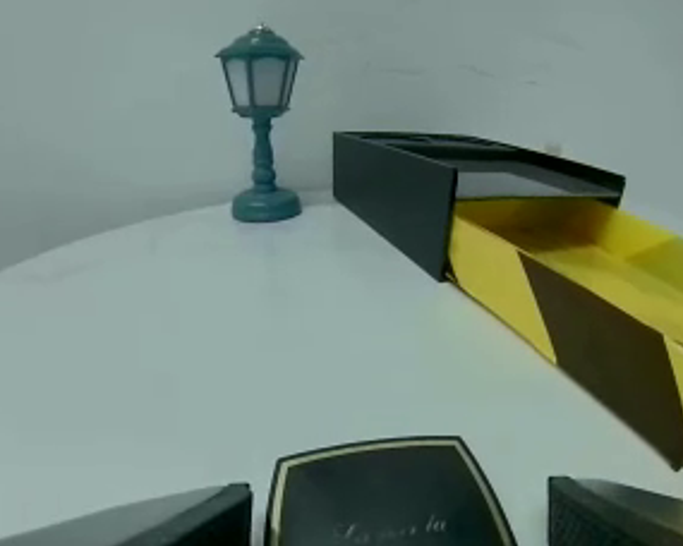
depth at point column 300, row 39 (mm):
413
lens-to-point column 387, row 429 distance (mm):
136
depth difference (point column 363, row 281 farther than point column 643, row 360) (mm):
142
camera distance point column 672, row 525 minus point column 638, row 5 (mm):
-463
